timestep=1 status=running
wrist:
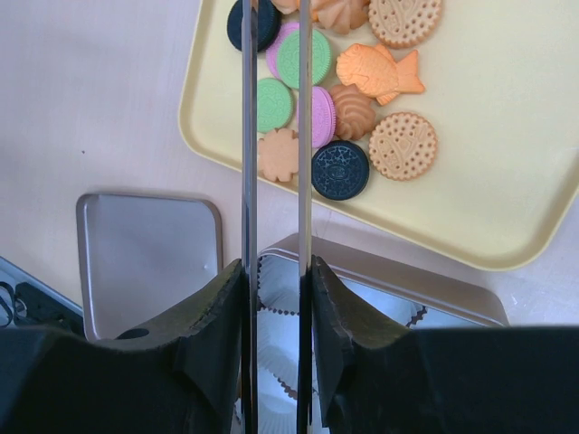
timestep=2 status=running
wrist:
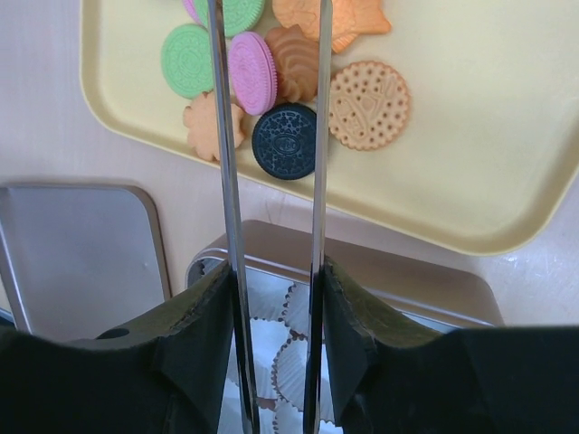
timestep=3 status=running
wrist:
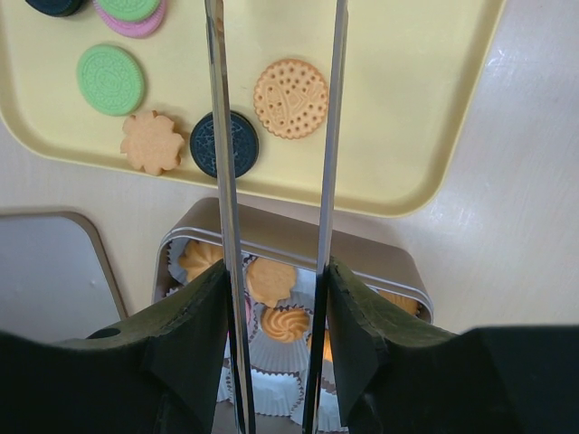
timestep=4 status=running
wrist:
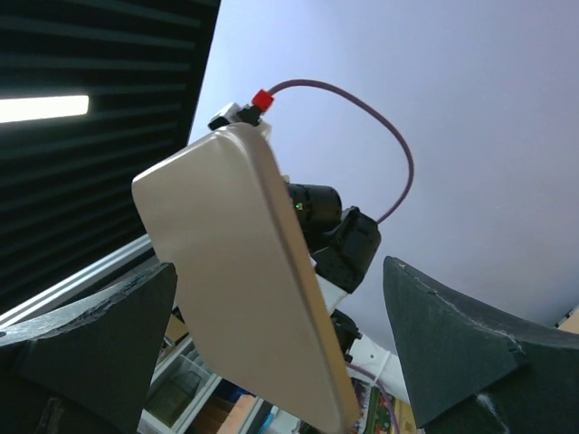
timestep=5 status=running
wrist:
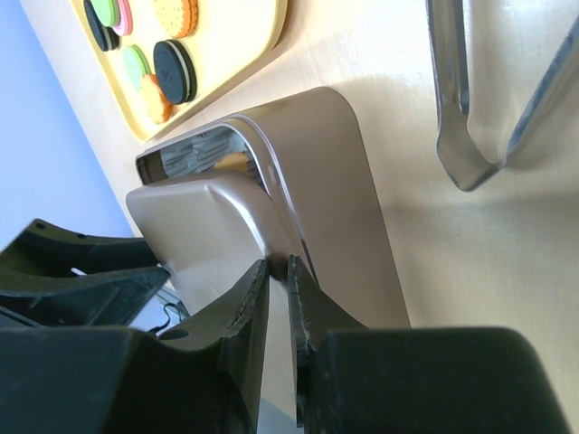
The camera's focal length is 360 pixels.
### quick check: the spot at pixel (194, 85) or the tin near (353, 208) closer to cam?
the tin near (353, 208)

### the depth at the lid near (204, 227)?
17.5 cm

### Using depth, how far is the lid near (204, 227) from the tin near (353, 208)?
7.3 cm

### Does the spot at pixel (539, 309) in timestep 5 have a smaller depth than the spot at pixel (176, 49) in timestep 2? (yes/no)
yes

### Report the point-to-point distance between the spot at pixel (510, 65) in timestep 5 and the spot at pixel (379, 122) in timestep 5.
5.7 cm

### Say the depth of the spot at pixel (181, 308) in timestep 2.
9.1 cm

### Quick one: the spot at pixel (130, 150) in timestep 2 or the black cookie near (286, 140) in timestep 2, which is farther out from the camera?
the spot at pixel (130, 150) in timestep 2

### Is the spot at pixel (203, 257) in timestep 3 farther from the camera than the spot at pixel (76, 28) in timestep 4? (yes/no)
no

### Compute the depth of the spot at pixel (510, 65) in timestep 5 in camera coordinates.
11.3 cm

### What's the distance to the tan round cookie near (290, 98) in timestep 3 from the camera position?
22.6 cm

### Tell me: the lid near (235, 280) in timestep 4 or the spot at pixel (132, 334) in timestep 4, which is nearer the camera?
the spot at pixel (132, 334) in timestep 4

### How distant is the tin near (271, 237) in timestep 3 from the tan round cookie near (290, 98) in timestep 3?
9.0 cm

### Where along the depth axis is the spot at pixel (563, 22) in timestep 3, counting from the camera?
20.8 cm

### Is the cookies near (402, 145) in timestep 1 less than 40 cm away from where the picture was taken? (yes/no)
yes

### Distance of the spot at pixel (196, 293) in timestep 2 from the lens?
10.1 cm

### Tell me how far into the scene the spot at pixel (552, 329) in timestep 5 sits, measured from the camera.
14.0 cm

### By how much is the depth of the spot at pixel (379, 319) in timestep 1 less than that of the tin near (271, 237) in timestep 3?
15.6 cm

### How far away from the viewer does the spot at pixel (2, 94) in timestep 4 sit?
178.8 cm

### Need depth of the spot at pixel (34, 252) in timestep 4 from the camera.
251.0 cm

